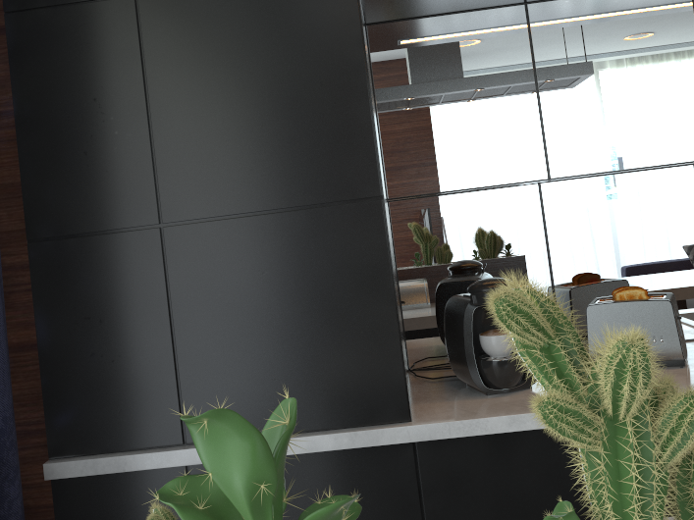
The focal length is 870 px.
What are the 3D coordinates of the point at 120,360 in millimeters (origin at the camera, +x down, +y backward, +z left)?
(254, -2241, 578)

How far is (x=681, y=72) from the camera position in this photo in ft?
8.46

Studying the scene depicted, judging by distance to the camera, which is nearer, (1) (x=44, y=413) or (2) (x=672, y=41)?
(1) (x=44, y=413)

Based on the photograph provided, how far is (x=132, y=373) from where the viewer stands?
2.24 meters

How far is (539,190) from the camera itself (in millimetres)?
2819

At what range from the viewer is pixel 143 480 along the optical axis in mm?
2256

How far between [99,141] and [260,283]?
1.82 ft

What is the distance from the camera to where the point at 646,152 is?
2599 millimetres

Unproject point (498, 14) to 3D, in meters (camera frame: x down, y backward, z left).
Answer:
(-0.75, -2.60, -0.46)

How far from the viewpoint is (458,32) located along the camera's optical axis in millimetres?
2610

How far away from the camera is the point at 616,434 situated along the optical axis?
0.72 meters

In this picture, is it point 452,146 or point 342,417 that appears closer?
point 342,417

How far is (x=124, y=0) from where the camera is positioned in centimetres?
218

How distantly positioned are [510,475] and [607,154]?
101cm

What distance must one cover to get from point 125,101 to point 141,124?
0.07m

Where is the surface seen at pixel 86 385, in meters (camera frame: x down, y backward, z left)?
(0.32, -2.25, 0.66)

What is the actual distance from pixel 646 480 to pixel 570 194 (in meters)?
2.18

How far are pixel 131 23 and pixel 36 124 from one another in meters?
0.36

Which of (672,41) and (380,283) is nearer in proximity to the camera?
(380,283)

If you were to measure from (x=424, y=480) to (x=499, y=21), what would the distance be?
1.36 meters

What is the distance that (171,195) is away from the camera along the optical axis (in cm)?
221
